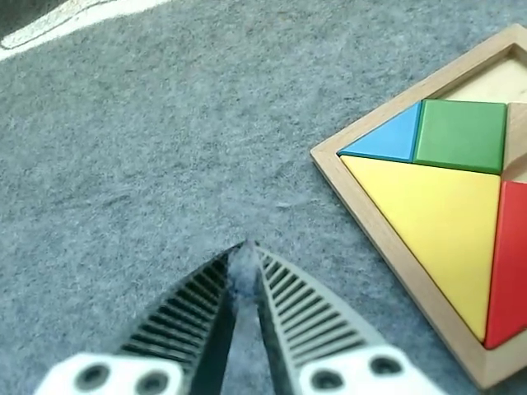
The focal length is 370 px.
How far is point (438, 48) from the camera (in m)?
0.20
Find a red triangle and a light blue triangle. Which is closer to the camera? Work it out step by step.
Red triangle: pixel (507, 304), depth ≈ 13.9 cm
Light blue triangle: pixel (390, 141), depth ≈ 17.8 cm
Compare the depths: 13.9 < 17.8
Answer: red triangle
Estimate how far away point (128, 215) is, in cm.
21.3
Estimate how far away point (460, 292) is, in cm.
14.5
